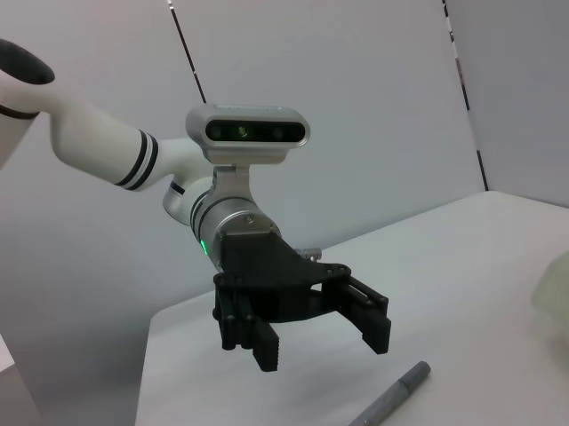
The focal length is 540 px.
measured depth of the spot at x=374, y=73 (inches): 33.7
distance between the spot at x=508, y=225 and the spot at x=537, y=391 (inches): 14.4
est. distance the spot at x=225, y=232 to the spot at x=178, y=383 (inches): 10.4
